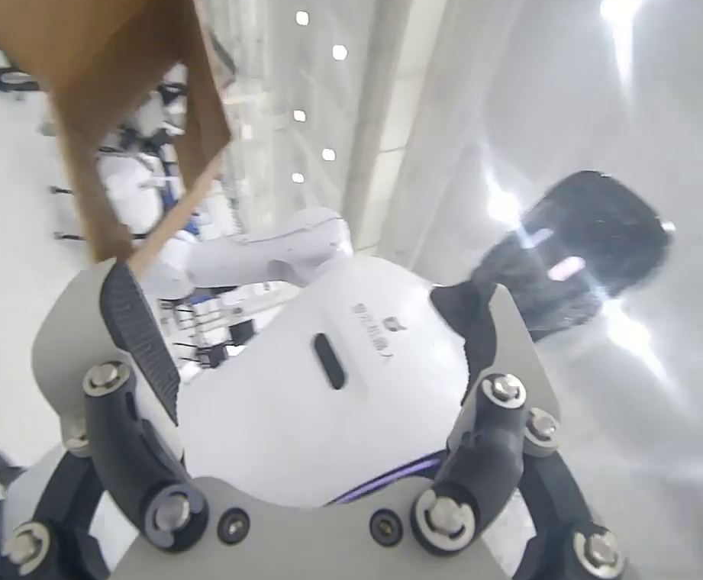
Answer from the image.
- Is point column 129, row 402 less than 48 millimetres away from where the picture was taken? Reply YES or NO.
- NO
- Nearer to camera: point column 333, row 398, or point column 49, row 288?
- Point column 333, row 398, by the look of it.
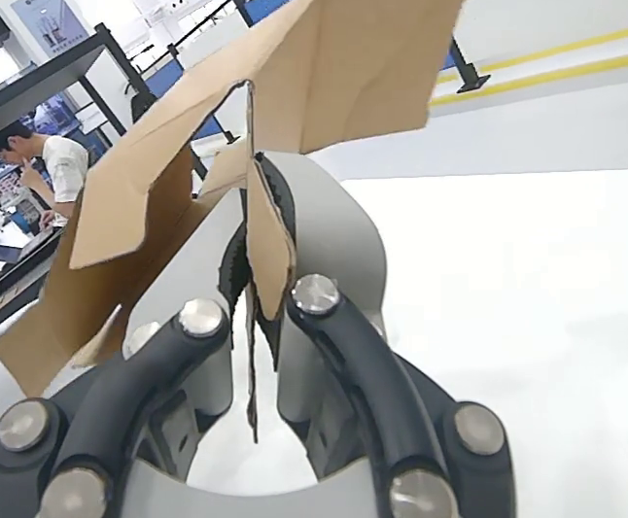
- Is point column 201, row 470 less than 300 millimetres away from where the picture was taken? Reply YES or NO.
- NO
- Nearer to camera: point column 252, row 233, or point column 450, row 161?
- Point column 252, row 233, by the look of it.
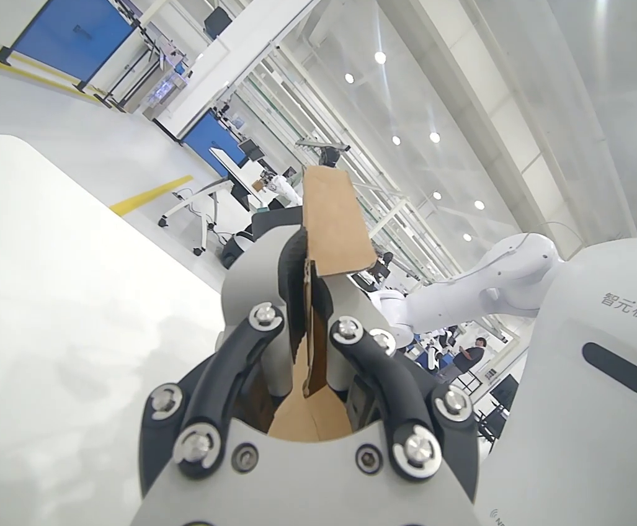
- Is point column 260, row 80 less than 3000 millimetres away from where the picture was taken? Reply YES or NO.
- NO
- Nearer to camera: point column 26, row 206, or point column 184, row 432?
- Point column 184, row 432, by the look of it.
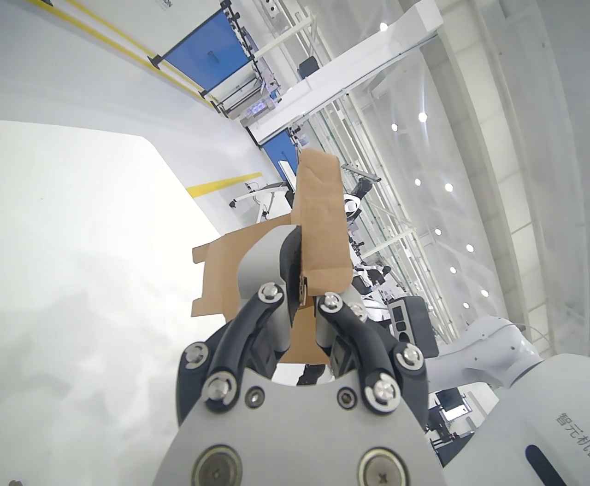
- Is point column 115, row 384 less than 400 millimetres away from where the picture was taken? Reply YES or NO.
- YES
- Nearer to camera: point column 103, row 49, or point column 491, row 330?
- Point column 491, row 330, by the look of it.
